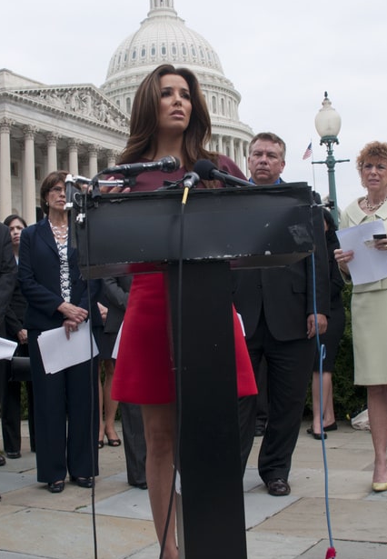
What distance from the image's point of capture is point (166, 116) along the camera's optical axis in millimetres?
3373

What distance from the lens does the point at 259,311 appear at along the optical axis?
552 cm

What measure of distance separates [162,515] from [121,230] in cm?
126

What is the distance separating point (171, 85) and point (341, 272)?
3.58 metres

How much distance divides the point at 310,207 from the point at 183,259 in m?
0.46

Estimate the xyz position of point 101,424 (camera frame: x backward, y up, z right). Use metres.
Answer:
(-7.96, -1.43, -0.91)

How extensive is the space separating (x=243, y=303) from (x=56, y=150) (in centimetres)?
7427

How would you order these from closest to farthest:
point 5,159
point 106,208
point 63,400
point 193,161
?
point 106,208 → point 193,161 → point 63,400 → point 5,159

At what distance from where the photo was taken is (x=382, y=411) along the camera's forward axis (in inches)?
213

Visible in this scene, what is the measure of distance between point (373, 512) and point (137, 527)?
54.8 inches

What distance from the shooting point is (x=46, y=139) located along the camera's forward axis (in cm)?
7501

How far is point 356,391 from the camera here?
8923mm

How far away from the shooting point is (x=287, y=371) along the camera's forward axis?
18.2 ft

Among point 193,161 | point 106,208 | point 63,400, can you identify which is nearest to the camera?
point 106,208

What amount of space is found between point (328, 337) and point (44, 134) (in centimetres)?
6940

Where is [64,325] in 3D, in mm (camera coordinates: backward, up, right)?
(-6057, -348, -976)

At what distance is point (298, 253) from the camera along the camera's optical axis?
2704mm

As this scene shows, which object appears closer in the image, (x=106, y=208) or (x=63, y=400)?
(x=106, y=208)

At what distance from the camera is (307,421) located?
939cm

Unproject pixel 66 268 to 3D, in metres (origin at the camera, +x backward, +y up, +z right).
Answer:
(-6.38, 0.09, -1.01)

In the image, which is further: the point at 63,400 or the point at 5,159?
the point at 5,159

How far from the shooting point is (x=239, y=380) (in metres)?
3.17

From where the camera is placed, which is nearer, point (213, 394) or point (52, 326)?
point (213, 394)
